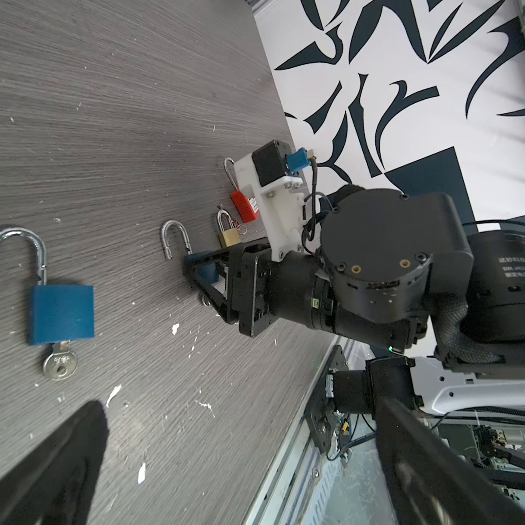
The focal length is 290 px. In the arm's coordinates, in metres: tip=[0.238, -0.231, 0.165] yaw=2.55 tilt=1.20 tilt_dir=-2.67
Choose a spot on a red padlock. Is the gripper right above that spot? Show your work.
Red padlock: at (246, 212)
Where the gripper would land: (35, 421)
Offset right in the picture ≈ 0.197 m
Offset up in the picture ≈ 0.241 m
Picture right, in the arm's axes = (cos(yaw), sin(yaw)) = (cos(2.55), sin(2.55)) = (-0.830, 0.558)
Picture up, in the arm's axes = (-sin(yaw), cos(yaw)) = (-0.558, -0.830)
Move = offset right * picture right + offset up * picture up = 0.197 * (-0.830, 0.558) + 0.241 * (-0.558, -0.830) = (-0.298, -0.090) m
New position = tip + move = (0.238, -0.231) + (-0.298, -0.090) = (-0.060, -0.321) m
Distance to move = sqrt((-0.298)^2 + (-0.090)^2) = 0.311 m
Lined up (within 0.02 m)? 0.311 >= 0.02, so no
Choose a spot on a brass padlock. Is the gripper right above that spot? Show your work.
Brass padlock: at (229, 234)
Where the gripper would land: (35, 421)
Offset right in the picture ≈ 0.166 m
Offset up in the picture ≈ 0.194 m
Picture right, in the arm's axes = (cos(yaw), sin(yaw)) = (cos(2.55), sin(2.55)) = (-0.830, 0.558)
Picture up, in the arm's axes = (-sin(yaw), cos(yaw)) = (-0.558, -0.830)
Move = offset right * picture right + offset up * picture up = 0.166 * (-0.830, 0.558) + 0.194 * (-0.558, -0.830) = (-0.246, -0.068) m
New position = tip + move = (0.238, -0.231) + (-0.246, -0.068) = (-0.008, -0.299) m
Distance to move = sqrt((-0.246)^2 + (-0.068)^2) = 0.255 m
Lined up (within 0.02 m)? 0.255 >= 0.02, so no
